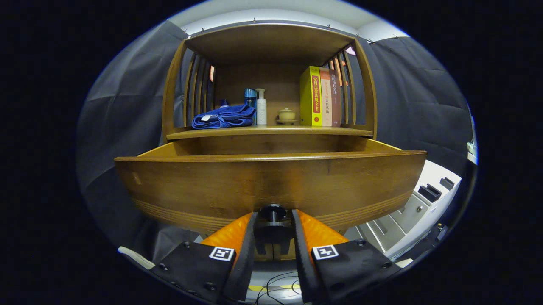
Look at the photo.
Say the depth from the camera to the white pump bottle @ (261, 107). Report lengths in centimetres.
Approximately 56 centimeters
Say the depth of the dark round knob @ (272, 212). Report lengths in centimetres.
Approximately 13 centimeters
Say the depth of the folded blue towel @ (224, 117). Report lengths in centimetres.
Approximately 37 centimeters
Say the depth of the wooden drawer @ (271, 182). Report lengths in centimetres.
Approximately 13 centimeters
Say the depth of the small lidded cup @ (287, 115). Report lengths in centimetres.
Approximately 54 centimeters
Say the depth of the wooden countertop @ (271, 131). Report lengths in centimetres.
Approximately 29 centimeters
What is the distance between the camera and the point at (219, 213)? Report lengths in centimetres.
Approximately 14 centimeters
